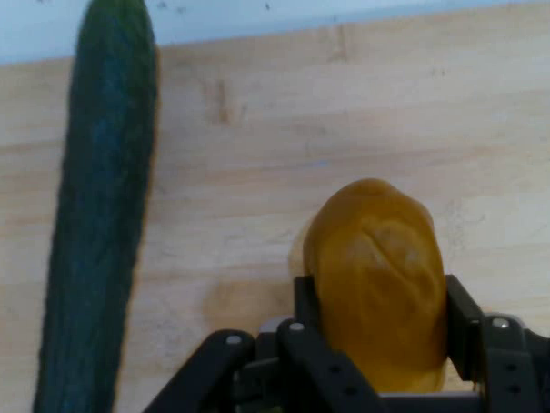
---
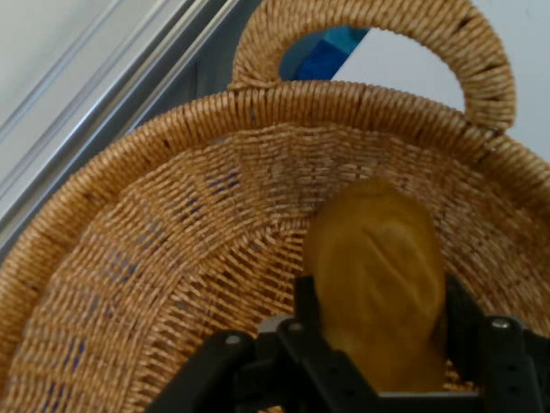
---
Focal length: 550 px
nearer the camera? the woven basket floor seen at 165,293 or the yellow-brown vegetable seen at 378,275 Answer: the yellow-brown vegetable
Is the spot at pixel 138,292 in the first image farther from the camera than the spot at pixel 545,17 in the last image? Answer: nope
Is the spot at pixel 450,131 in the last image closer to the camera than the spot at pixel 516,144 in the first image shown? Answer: yep
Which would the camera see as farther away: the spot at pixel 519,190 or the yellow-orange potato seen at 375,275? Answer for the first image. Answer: the spot at pixel 519,190
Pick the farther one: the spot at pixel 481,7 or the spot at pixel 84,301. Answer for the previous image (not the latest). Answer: the spot at pixel 481,7
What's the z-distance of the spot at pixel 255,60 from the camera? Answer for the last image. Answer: 23.7 cm
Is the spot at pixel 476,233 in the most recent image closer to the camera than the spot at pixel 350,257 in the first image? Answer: nope
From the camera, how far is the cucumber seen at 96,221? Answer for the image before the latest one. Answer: 25.0 cm
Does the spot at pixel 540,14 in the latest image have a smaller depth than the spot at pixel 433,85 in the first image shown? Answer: nope
